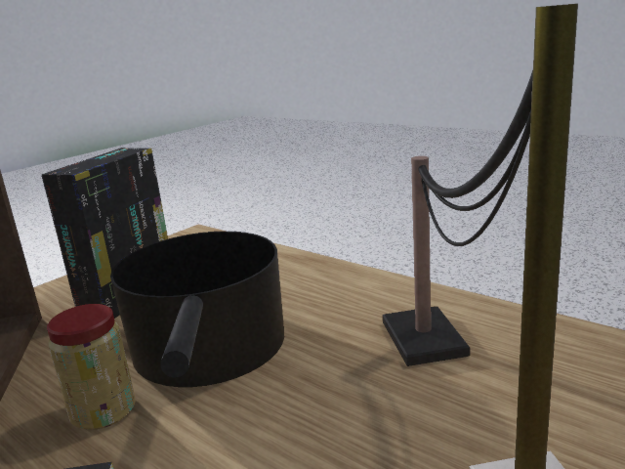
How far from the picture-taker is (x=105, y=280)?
80.3 centimetres

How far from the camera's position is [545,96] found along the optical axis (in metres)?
0.34

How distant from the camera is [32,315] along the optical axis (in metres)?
0.82

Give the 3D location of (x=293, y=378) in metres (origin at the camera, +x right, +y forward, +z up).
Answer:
(-0.021, 0.648, -0.162)

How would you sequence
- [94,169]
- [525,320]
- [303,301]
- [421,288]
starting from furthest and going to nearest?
[303,301], [94,169], [421,288], [525,320]

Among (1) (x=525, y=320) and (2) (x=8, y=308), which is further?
(2) (x=8, y=308)

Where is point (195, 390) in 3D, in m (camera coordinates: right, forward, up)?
(-0.130, 0.643, -0.174)

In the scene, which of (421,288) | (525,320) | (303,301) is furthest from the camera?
(303,301)

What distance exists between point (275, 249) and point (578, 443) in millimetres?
382

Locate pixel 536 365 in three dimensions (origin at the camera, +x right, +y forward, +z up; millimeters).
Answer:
(159, 408, -93)

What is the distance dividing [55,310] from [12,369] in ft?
0.56

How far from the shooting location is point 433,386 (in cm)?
61.3

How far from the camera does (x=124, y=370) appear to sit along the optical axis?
59.8cm

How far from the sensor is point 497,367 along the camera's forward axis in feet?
2.08

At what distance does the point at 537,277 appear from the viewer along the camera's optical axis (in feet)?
1.26

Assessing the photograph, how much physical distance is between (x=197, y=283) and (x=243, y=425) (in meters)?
0.28

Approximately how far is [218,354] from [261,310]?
6.8 centimetres

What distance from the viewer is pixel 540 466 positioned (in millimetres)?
440

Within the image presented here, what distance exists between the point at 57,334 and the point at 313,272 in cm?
44.2

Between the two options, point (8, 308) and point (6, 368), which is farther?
point (8, 308)

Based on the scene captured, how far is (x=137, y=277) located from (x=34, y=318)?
190 millimetres

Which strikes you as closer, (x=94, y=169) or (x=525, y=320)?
(x=525, y=320)

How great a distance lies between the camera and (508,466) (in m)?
0.48
